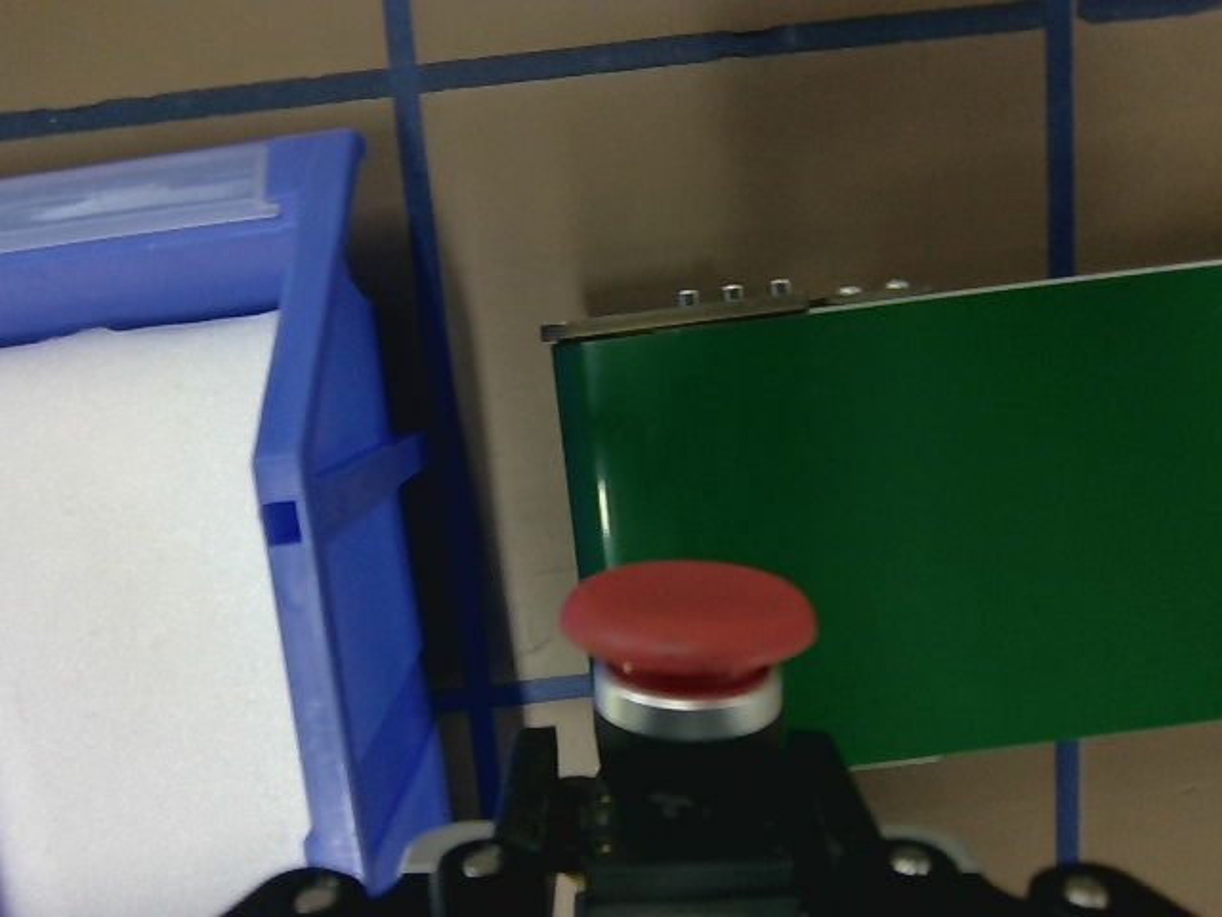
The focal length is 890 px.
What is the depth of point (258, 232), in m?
0.266
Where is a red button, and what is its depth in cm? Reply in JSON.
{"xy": [694, 621], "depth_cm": 12.8}
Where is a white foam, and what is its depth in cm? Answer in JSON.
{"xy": [155, 797], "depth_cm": 31.8}
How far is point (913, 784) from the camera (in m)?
0.358
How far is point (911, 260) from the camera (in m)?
0.323
